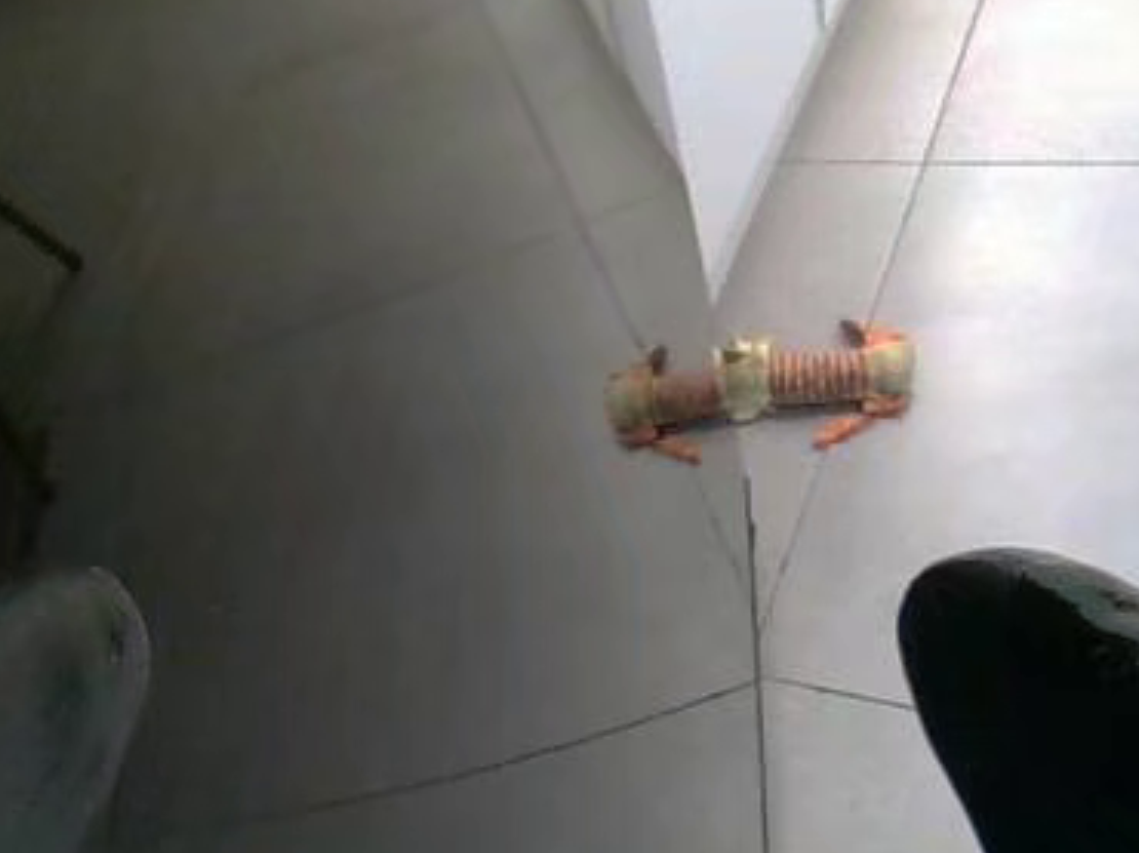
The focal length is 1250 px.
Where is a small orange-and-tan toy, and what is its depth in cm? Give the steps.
Pixel: (752, 380)
Endpoints: (611, 417), (913, 373)
Apparent size = √((913 - 611)² + (417 - 373)²) = 305 px
True size ≈ 25.6 cm
Distance = focal length × true size / apparent size = 1250 × 25.6 / 305 = 104.9 cm
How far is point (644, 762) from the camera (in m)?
0.899
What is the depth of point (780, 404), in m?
1.067
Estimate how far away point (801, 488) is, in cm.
100.9
